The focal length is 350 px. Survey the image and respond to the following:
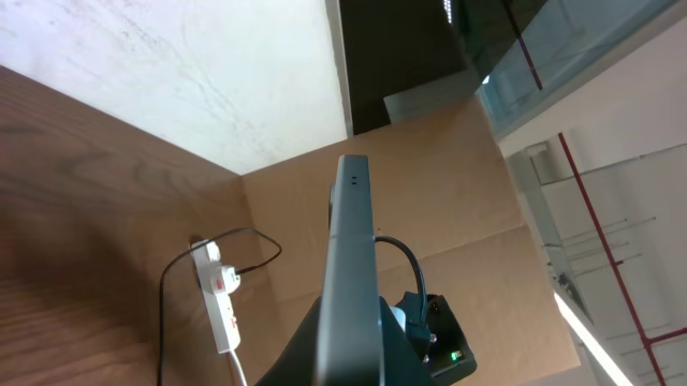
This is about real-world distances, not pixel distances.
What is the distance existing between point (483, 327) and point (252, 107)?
2.786ft

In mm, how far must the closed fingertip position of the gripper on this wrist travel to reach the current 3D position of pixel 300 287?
1008

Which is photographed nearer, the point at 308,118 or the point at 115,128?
the point at 115,128

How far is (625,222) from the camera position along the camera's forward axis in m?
2.885

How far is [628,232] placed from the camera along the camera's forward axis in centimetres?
287.7

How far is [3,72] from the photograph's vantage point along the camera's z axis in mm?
373

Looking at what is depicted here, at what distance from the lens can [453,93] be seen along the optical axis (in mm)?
991

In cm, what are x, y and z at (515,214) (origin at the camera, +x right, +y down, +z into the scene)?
(49.0, 6.2, 100.4)

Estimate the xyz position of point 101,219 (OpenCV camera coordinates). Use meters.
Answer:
(-0.315, 0.033, 0.444)

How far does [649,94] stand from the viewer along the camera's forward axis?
1998mm

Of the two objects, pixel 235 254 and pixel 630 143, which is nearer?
pixel 235 254

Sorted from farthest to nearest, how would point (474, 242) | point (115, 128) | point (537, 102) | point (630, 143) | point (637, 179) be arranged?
point (637, 179), point (630, 143), point (537, 102), point (474, 242), point (115, 128)

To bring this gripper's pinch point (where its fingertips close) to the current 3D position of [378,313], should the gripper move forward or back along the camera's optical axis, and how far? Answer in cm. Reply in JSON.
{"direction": "back", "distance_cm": 2.6}

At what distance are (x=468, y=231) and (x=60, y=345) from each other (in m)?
0.930

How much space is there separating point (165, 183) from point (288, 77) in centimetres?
29.5

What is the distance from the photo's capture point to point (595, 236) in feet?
9.570

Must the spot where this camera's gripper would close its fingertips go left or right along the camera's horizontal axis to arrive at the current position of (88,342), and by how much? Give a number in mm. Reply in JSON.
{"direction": "left", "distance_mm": 273}

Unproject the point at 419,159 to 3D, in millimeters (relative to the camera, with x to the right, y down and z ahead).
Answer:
(219, -103, 1048)

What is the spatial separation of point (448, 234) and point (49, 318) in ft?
2.963

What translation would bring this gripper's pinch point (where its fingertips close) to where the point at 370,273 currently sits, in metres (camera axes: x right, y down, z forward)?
(0.006, -0.016, -0.018)

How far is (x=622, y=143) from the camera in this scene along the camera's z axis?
8.980 feet

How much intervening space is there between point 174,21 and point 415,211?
0.798 m

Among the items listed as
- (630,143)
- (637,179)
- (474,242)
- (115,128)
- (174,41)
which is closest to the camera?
(174,41)

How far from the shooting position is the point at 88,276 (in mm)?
394

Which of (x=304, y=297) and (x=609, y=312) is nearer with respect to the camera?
(x=304, y=297)

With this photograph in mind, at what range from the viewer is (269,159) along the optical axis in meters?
1.033

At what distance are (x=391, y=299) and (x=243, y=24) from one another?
2.709ft
